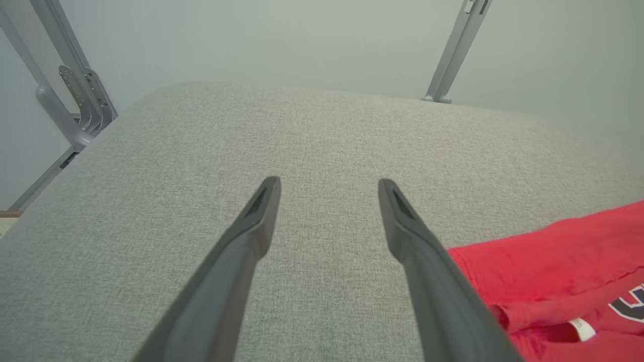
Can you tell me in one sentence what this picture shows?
A two-fingered gripper reaches over a grey, fabric-like surface with a crumpled red cloth item at the lower right and pale walls with metal supports behind.

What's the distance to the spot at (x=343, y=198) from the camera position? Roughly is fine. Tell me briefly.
Estimated at 10 in.

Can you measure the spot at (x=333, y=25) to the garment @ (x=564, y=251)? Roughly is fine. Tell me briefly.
Roughly 23 in in a straight line.

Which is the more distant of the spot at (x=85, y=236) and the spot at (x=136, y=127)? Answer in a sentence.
The spot at (x=136, y=127) is deeper.

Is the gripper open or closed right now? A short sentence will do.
The gripper is open.

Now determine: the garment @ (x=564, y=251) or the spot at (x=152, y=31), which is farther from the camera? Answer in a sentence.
The more distant is the spot at (x=152, y=31).

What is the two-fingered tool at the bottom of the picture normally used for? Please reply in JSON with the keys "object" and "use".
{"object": "gripper", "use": "grasping and holding objects"}

